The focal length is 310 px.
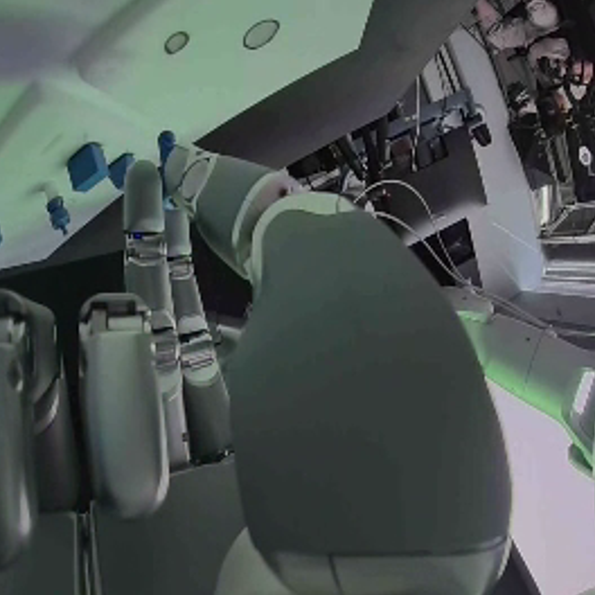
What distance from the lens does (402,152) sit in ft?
4.644

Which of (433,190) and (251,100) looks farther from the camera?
(433,190)

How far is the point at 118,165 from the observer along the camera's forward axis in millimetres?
176

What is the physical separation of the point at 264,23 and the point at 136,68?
6.9cm

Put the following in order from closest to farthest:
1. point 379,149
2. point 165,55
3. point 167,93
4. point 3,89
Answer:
point 3,89, point 165,55, point 167,93, point 379,149

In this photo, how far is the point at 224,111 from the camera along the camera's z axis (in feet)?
0.710

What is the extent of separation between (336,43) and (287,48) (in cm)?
5.4

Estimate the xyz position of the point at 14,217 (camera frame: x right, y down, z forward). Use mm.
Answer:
(-208, -47, 158)

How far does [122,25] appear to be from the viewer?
0.285 feet

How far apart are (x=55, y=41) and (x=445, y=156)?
1608 millimetres

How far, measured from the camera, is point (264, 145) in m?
0.395

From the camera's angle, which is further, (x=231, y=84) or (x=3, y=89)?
(x=231, y=84)

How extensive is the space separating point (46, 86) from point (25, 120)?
1.8 centimetres

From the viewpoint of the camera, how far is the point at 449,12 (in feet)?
0.769

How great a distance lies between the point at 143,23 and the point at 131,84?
37 millimetres

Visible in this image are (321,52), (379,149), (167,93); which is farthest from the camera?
(379,149)

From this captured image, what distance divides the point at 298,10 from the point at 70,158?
15.0 centimetres

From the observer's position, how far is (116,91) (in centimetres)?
11.6

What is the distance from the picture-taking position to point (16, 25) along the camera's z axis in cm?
5.5

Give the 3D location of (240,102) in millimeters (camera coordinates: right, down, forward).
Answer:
(-42, -124, 217)

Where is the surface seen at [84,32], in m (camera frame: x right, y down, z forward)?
(-0.079, -0.083, 0.080)

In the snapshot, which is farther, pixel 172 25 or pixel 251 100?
pixel 251 100

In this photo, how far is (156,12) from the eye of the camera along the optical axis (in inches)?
3.48
